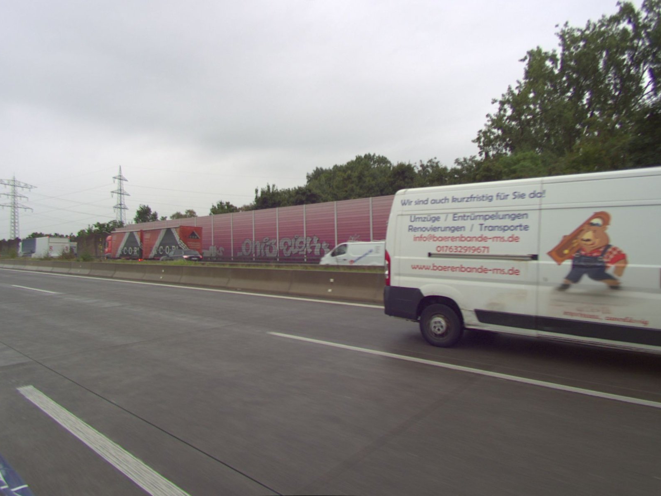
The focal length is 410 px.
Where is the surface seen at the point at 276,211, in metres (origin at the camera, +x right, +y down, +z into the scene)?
(-5.83, -3.84, 43.98)

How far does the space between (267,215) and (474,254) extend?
39979 mm

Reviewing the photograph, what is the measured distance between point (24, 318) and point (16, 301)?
4.62 meters

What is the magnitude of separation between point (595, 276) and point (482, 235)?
4.70 ft

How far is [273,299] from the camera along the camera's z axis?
504 inches

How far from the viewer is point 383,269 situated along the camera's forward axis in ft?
22.8

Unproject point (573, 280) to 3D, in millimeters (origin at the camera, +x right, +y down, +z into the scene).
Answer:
(3025, 385, 5279)

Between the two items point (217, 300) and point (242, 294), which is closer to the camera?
point (217, 300)

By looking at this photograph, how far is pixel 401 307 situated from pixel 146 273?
17646 mm

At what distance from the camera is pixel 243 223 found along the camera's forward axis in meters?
47.5

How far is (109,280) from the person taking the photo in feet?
71.3

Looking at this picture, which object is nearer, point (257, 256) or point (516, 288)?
point (516, 288)

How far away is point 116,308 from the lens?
10.8m

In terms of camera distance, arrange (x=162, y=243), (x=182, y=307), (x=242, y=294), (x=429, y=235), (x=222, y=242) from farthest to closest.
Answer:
(x=222, y=242) > (x=162, y=243) > (x=242, y=294) > (x=182, y=307) > (x=429, y=235)

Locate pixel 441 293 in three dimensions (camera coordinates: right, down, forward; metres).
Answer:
(1.66, 0.67, 6.31)

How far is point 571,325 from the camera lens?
522 cm

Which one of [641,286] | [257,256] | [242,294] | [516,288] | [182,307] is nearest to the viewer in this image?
[641,286]

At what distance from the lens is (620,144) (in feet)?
98.7

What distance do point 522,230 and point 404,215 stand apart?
5.92 ft

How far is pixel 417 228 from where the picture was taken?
260 inches

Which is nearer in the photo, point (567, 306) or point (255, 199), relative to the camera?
point (567, 306)

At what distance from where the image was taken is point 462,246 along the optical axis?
6.15m

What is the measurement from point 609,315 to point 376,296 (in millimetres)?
3208
